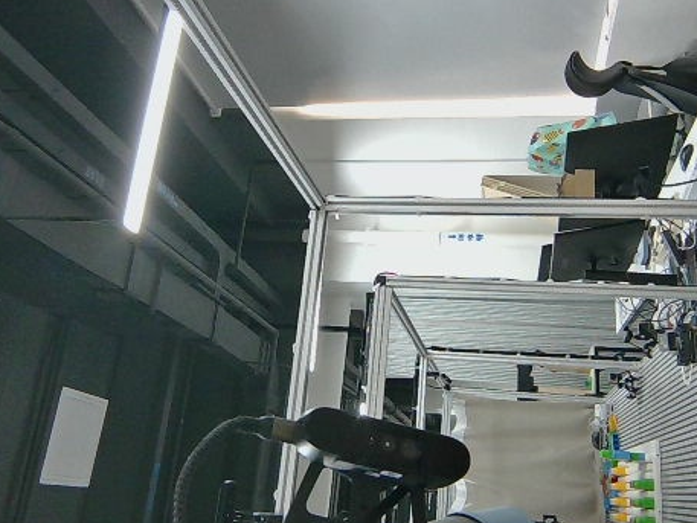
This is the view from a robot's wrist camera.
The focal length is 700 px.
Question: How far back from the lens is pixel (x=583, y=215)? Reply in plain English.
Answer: The range from the camera to pixel (x=583, y=215) is 139 cm.

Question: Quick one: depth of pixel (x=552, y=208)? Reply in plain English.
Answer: From the lens, pixel (x=552, y=208) is about 140 cm away.

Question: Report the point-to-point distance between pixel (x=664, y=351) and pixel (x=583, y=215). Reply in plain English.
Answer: Measured point to point, pixel (x=664, y=351) and pixel (x=583, y=215) are 120 cm apart.

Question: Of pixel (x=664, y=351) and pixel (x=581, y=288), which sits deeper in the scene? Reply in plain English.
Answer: From the camera's viewpoint, the farther of pixel (x=664, y=351) and pixel (x=581, y=288) is pixel (x=664, y=351).

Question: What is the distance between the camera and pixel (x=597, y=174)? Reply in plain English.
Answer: By my estimate, pixel (x=597, y=174) is 216 cm from the camera.

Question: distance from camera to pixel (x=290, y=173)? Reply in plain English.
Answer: Pixel (x=290, y=173) appears at a camera distance of 130 cm.

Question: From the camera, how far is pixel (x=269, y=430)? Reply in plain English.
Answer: Seen from the camera, pixel (x=269, y=430) lies at a depth of 39 cm.

